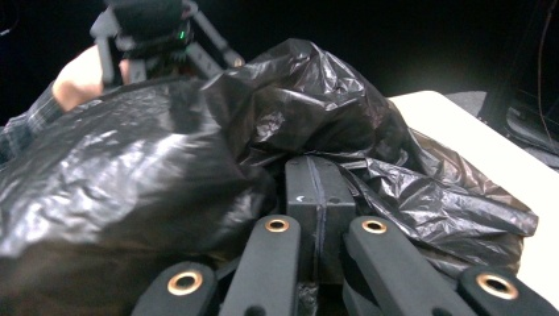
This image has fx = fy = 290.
Seen from the camera, the spot at pixel column 263, row 37 lies at a depth of 109 centimetres.
Seen from the camera, the spot at pixel column 518, row 186 lies at a depth of 39 centimetres.
Seen from the camera, the spot at pixel column 331, row 202 lies at a depth of 8 centimetres.
Seen from the camera, the spot at pixel column 543, row 245 lies at a depth of 32 centimetres.
